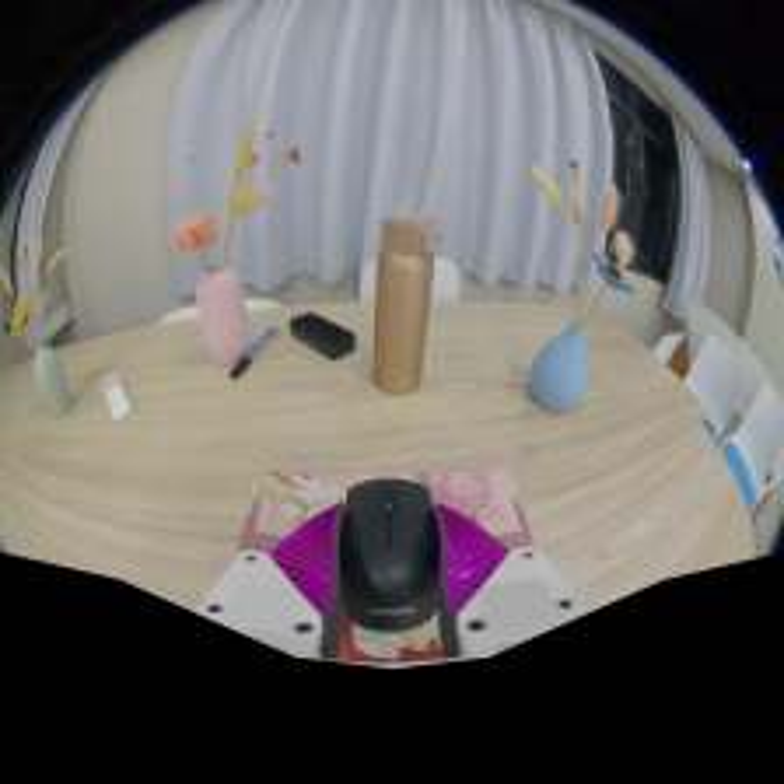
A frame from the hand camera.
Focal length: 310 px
<question>If this photo were rotated 90 degrees clockwise, would the pink vase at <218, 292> be above or below the brown cylinder at <407, 257>?</question>
<answer>above</answer>
<question>Measuring how far the brown cylinder at <407, 257> is from the pink vase, with the tape's end hooked on the pink vase, which way does the tape run across the photo: left or right?</question>
<answer>right</answer>
